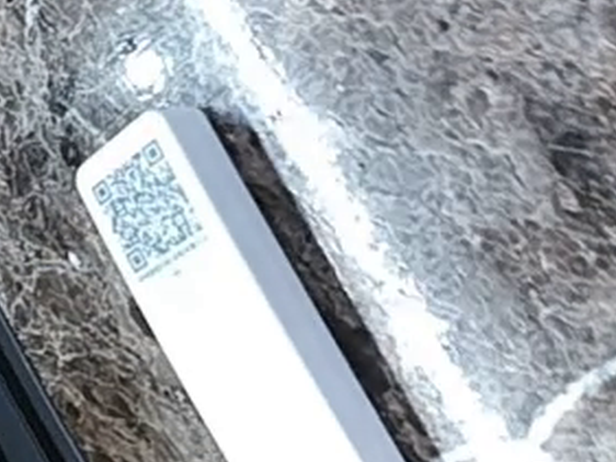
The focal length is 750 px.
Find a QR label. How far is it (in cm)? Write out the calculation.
Location: (147, 206)
Edges: (122, 165), (174, 259)
Size in pixels = √((174 - 122)² + (259 - 165)²) = 107 px
True size ≈ 2.7 cm
Depth = focal length · true size / size in pixels = 750 · 2.7 / 107 = 18.9 cm
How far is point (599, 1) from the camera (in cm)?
15.0
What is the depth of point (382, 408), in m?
0.183
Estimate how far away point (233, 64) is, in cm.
19.1
